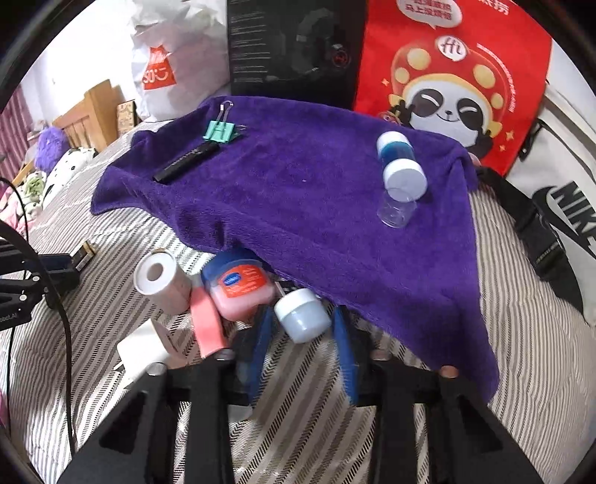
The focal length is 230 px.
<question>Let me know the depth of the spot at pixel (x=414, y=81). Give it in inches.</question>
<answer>7.2 inches</answer>
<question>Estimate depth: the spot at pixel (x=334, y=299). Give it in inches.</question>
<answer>4.8 inches</answer>
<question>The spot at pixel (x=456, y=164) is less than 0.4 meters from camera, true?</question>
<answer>yes</answer>
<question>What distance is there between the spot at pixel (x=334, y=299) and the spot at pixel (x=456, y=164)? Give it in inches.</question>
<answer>7.3 inches</answer>
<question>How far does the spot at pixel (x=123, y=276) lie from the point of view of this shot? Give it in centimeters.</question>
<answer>13.6 centimeters</answer>
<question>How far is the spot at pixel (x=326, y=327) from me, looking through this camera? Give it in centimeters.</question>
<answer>11.0 centimeters</answer>
